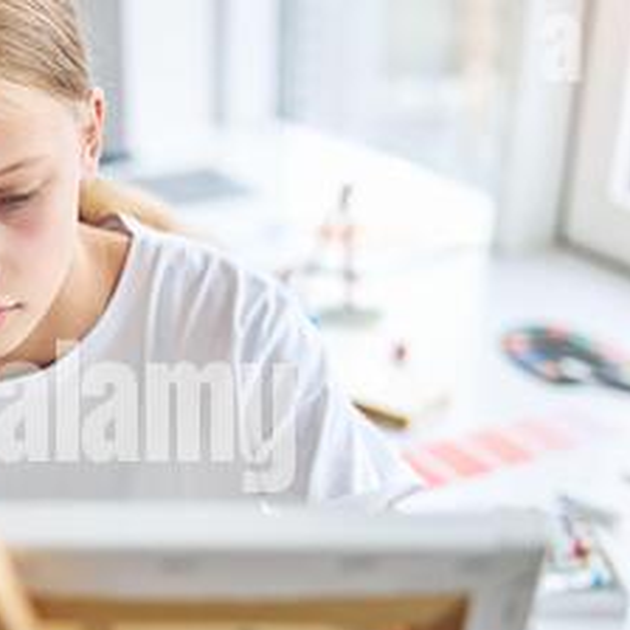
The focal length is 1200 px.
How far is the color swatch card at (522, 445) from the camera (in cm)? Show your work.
Edges: (412, 468), (603, 422)
True size ≈ 12.9 cm
Size in the image = √((603 - 412)² + (468 - 422)²) = 196 px
Distance = focal length × true size / size in the image = 1200 × 12.9 / 196 = 79.0 cm
